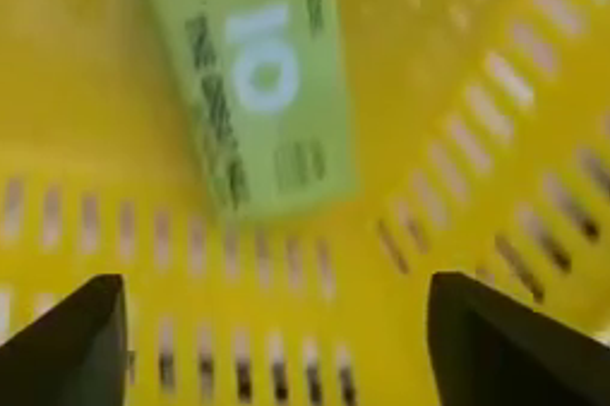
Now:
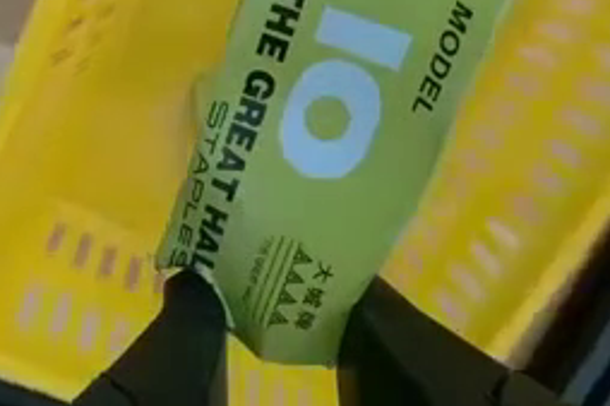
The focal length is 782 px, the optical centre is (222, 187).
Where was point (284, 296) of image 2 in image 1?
moved
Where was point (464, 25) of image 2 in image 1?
moved
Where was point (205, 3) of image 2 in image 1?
out of view
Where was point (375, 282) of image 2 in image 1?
on the gripper
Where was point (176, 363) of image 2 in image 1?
on the gripper
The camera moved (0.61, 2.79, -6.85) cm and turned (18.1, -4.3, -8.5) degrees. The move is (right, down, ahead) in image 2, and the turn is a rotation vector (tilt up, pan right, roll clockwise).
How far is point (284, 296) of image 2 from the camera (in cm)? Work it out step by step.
In image 1: it moved, so can't triangulate
Depth ≈ 9.7 cm
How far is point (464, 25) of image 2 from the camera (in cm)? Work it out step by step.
In image 1: it moved, so can't triangulate
Depth ≈ 8.3 cm
